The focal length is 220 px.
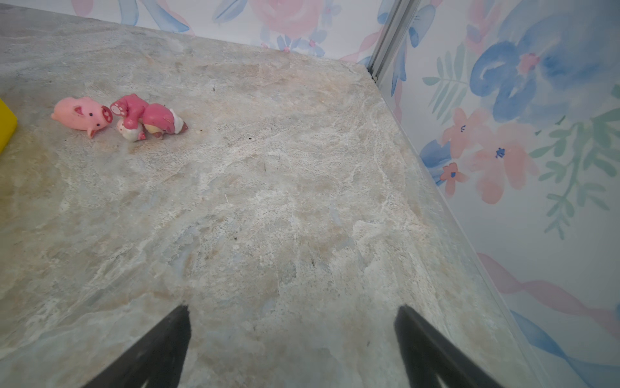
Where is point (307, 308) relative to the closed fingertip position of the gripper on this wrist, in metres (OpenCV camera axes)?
(0.012, 0.043, 0.095)

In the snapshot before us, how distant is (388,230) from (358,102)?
0.238 m

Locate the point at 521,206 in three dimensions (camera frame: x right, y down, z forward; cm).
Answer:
(27.6, 1.5, 26.3)

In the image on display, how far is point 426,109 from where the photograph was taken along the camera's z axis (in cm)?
40.2

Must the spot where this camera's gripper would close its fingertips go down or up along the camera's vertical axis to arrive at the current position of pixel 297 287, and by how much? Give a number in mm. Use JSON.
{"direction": "down", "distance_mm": 29}

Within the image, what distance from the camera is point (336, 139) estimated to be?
32.2 centimetres

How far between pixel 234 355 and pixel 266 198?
0.135 m

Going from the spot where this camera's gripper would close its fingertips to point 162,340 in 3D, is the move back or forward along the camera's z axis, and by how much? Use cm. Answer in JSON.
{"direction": "back", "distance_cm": 2.0}

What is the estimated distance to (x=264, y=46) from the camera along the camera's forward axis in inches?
18.55

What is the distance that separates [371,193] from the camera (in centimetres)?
27.6

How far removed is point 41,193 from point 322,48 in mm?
515

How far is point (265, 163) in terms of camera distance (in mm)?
271

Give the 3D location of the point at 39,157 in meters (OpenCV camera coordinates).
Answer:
(-0.255, -0.034, 0.217)

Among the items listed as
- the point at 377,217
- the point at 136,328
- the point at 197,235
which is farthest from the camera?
the point at 377,217

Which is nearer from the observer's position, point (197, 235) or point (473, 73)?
point (197, 235)

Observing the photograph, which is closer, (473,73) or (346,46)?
(473,73)

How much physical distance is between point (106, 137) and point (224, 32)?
324 mm

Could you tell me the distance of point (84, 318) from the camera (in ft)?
0.515

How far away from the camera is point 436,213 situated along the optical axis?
0.913ft

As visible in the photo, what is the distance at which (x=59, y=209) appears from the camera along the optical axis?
19.4cm

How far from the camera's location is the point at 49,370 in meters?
0.139

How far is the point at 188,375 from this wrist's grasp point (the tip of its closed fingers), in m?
0.114

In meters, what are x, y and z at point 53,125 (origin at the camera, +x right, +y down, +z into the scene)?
(-0.267, -0.070, 0.241)

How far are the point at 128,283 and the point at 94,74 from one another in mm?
293

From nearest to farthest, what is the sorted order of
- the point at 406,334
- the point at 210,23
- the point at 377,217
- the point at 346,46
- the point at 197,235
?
the point at 406,334, the point at 197,235, the point at 377,217, the point at 210,23, the point at 346,46

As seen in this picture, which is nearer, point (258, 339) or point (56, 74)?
point (258, 339)

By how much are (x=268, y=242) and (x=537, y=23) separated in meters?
0.384
